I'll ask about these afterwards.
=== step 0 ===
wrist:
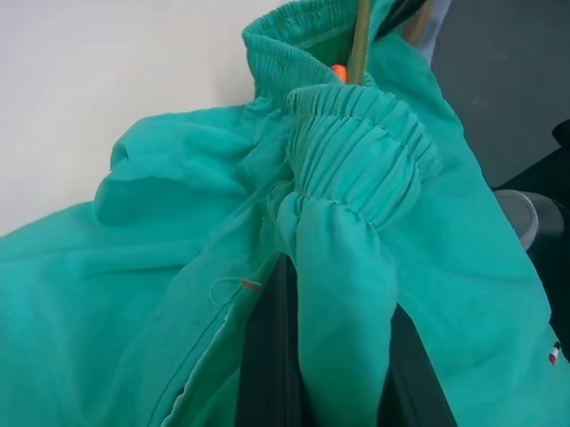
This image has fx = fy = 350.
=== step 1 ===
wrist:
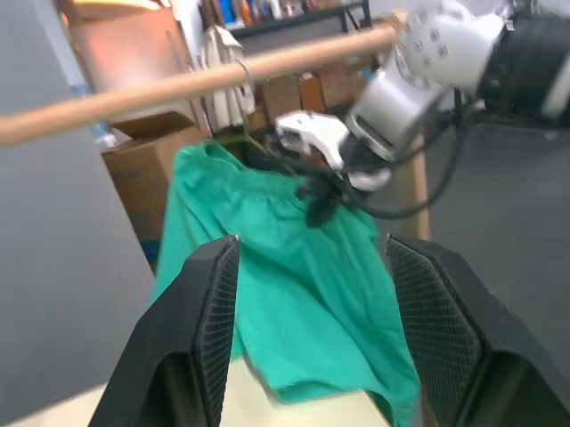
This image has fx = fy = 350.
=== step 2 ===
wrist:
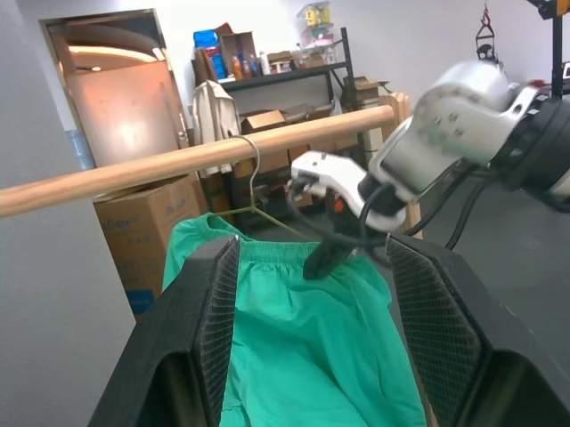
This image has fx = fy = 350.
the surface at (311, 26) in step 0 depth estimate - 15.2 centimetres.
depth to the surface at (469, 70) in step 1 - 24.5 centimetres.
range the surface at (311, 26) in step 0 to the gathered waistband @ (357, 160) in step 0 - 10.6 centimetres.
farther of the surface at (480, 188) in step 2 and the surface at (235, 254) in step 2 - The surface at (480, 188) in step 2.
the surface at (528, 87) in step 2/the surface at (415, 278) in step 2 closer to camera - The surface at (415, 278) in step 2.
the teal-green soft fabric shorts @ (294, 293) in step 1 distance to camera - 39.1 centimetres.
